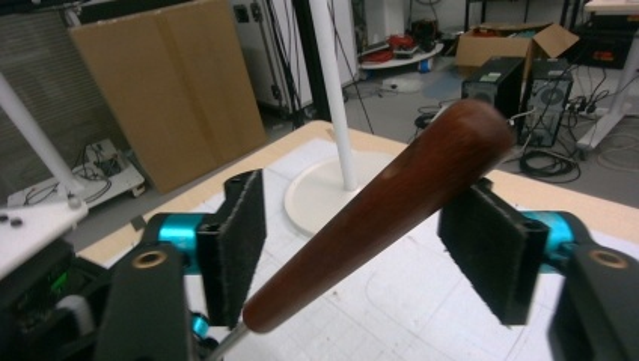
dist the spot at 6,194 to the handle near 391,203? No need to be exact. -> Approx. 277 centimeters
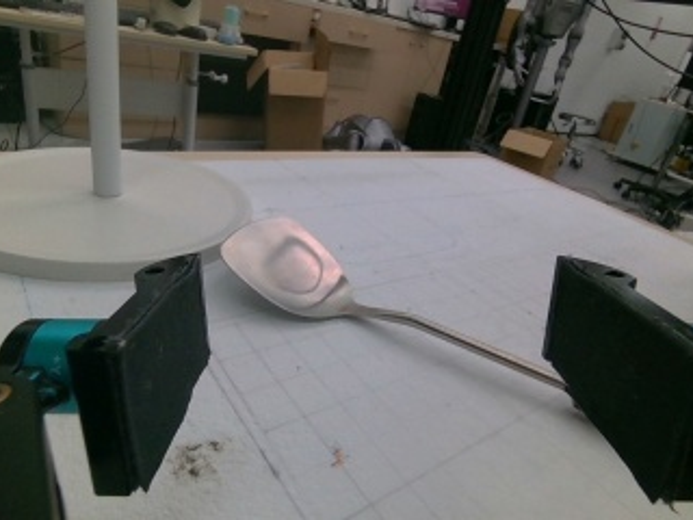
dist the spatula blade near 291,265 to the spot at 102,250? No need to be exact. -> Approx. 11 centimeters
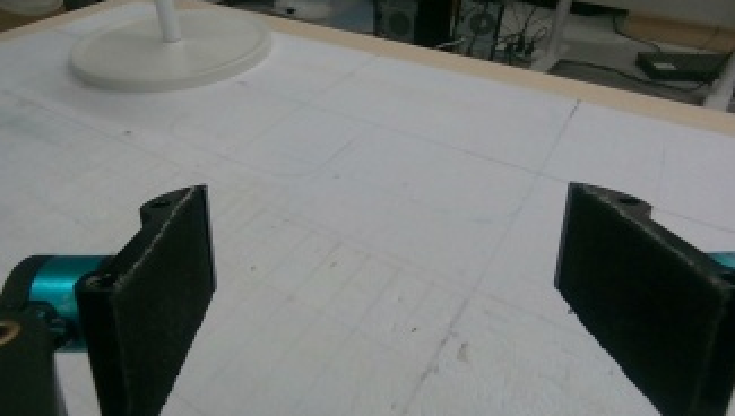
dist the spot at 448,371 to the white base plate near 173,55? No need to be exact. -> Approx. 41 centimeters
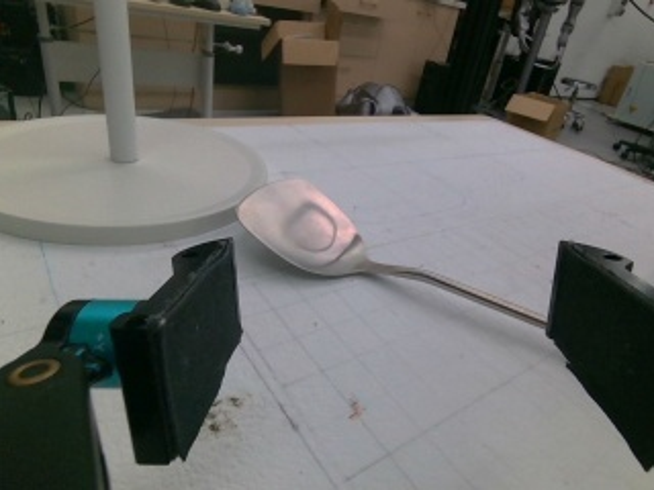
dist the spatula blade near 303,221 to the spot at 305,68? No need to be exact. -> Approx. 219 centimeters
